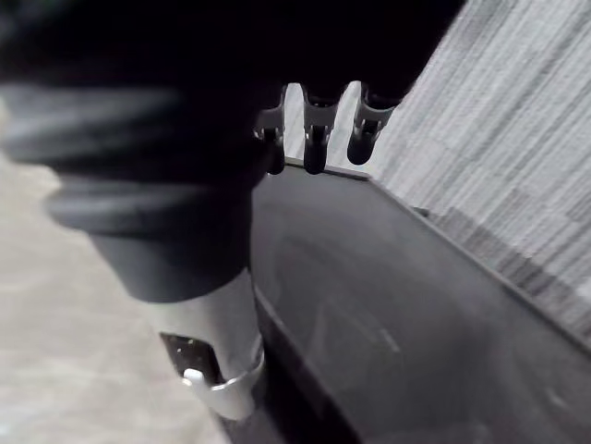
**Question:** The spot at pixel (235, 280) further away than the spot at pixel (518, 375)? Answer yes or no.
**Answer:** no

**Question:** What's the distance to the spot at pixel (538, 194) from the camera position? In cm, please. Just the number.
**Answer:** 50.5

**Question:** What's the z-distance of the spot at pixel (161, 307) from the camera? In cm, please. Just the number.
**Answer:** 7.4

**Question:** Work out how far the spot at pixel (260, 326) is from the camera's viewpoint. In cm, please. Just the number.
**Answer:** 13.1

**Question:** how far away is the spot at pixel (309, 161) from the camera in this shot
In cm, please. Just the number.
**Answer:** 15.8

